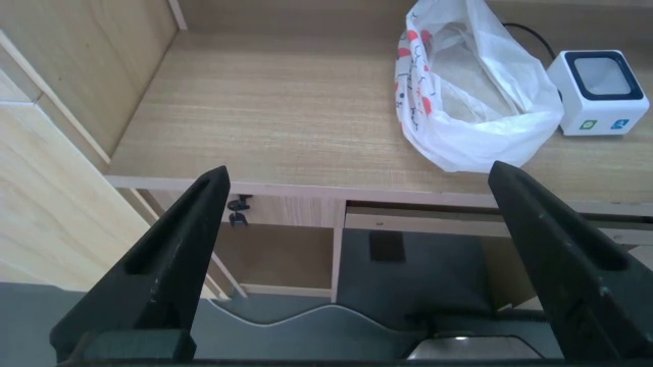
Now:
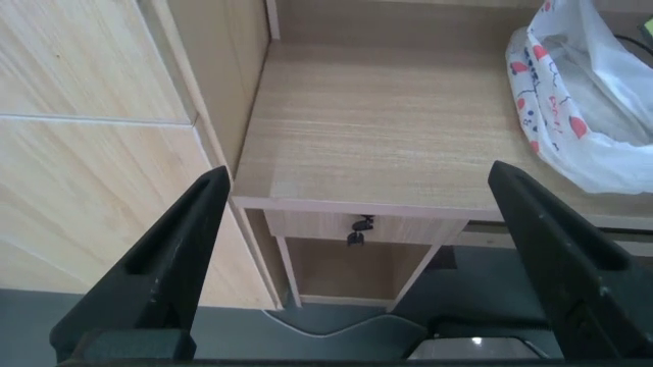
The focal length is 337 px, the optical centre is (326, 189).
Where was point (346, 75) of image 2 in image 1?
[242, 63]
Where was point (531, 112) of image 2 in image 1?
[402, 94]
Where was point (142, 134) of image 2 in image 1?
out of view
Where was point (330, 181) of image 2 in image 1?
[200, 161]
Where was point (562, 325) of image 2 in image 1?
on the gripper
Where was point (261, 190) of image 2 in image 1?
[134, 169]
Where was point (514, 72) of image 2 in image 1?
[398, 58]
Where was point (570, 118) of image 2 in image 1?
[423, 98]
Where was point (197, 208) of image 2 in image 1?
on the gripper
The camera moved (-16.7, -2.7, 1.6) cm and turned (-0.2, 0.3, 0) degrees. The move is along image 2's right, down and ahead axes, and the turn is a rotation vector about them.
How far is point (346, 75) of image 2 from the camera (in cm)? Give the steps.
Same point in image 1: (242, 63)
Lens distortion: small
Corrected for the turn = (242, 63) rotated by (0.2, -0.3, 0) degrees = (240, 61)
Disparity in x = 240 - 346 = -106 px
Pixels from centre = 240 - 326 = -86 px
Depth = (focal length * move right - pixels from centre * move ahead) / disparity = (337 * (-16.7) - (-86) * 1.6) / (-106) = (-5627.9 - (-137.6)) / (-106) = -5490.3 / (-106) = 51.8 cm
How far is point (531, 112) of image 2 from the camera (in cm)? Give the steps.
Same point in image 1: (402, 94)
Lens distortion: small
Corrected for the turn = (402, 94) rotated by (0.2, -0.3, 0) degrees = (400, 93)
Disparity in x = 400 - 531 = -131 px
Pixels from centre = 400 - 326 = 74 px
Depth = (focal length * move right - pixels from centre * move ahead) / disparity = (337 * (-16.7) - 74 * 1.6) / (-131) = (-5627.9 - 118.4) / (-131) = -5746.3 / (-131) = 43.9 cm
